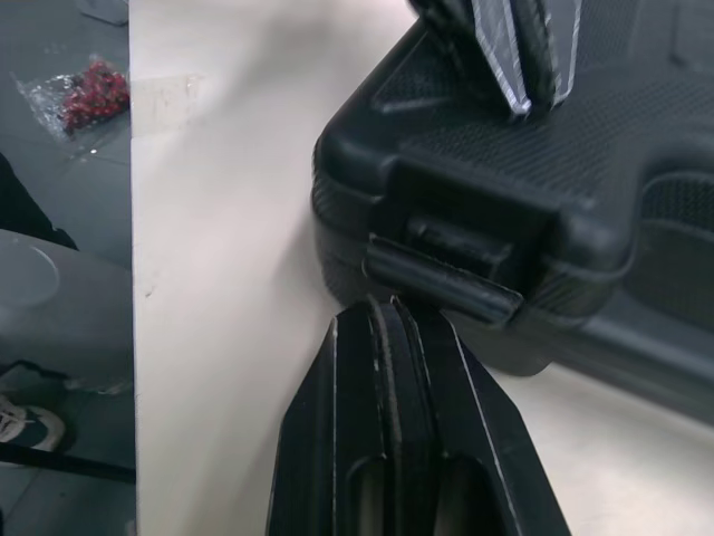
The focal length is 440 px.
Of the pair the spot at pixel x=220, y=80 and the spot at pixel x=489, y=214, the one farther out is the spot at pixel x=220, y=80.
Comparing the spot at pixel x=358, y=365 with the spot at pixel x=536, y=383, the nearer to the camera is the spot at pixel x=358, y=365.
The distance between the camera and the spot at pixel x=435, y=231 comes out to 0.078m.
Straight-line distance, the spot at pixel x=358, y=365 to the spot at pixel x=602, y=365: 0.044m.
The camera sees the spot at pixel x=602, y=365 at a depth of 0.075m.
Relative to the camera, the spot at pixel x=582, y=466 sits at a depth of 0.090m.
